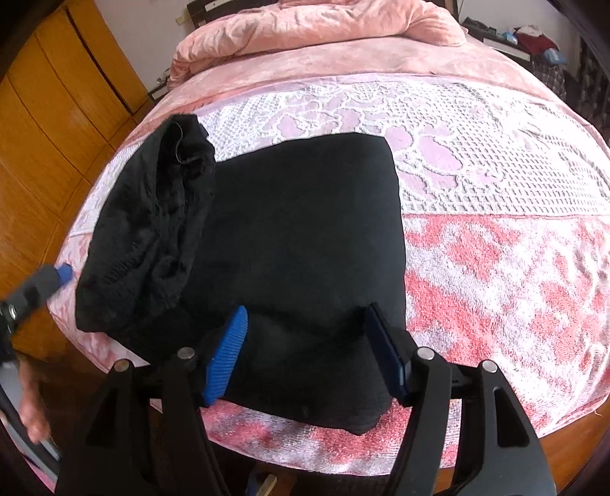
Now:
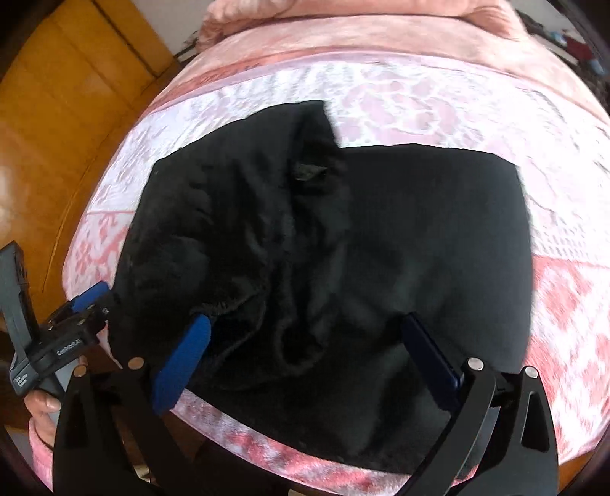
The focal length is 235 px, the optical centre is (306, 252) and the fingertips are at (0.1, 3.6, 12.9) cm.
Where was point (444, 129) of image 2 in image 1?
[344, 131]
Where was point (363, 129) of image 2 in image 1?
[274, 143]
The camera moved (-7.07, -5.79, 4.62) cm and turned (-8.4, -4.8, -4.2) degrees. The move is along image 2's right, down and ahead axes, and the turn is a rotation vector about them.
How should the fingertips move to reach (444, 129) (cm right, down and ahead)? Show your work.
In image 1: (344, 131)
Lens distortion: too large to triangulate
Depth: about 20.9 cm
Right of the camera: about 15.8 cm
Down from the camera: about -14.1 cm
Offset = (right, down, depth) - fingertips = (15.8, -14.1, 20.9) - (0.1, 3.6, 12.9) = (15.7, -17.7, 8.0) cm
Is that point where the fingertips would close? no
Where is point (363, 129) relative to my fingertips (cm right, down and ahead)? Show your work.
In image 1: (274, 143)
Lens distortion: too large to triangulate
Depth: about 23.6 cm
Right of the camera: about 6.4 cm
Down from the camera: about -14.0 cm
Offset = (right, down, depth) - fingertips = (6.4, -14.0, 23.6) - (0.1, 3.6, 12.9) = (6.3, -17.6, 10.7) cm
Is that point where the fingertips would close? no
